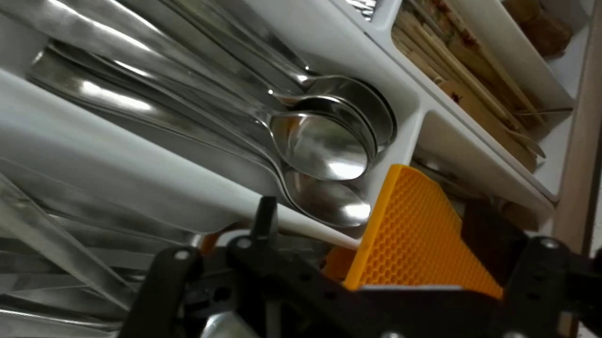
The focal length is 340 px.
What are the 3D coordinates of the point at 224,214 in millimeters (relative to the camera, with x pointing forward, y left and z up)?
(185, 43, -24)

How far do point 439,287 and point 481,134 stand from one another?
0.22m

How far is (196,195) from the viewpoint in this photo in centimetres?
17.3

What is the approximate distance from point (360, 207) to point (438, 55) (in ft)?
0.56

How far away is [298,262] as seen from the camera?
9.7 centimetres

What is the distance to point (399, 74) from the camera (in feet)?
0.76

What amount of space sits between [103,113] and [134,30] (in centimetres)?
4.3

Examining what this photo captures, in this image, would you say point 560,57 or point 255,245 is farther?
point 560,57

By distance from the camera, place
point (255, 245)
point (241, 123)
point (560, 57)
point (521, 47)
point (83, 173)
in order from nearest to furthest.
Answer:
point (255, 245)
point (83, 173)
point (241, 123)
point (521, 47)
point (560, 57)

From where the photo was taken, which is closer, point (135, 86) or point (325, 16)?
point (135, 86)

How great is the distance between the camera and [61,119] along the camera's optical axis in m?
0.14

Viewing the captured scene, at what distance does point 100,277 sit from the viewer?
0.15 metres

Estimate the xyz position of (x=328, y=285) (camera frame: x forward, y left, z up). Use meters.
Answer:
(0.087, -0.006, -0.029)

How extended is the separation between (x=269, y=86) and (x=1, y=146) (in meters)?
0.13

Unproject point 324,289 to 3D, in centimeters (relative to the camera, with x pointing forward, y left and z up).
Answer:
(8.5, -0.5, -3.0)

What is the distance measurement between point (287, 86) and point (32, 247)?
15.1 centimetres

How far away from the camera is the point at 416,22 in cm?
29.2

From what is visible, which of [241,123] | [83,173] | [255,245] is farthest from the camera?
[241,123]

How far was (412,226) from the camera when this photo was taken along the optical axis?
0.22 m

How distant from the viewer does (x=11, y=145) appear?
14.2 cm

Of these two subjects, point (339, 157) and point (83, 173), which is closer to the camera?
point (83, 173)

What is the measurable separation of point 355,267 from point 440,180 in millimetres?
154

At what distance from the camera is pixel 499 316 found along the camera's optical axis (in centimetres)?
7.4
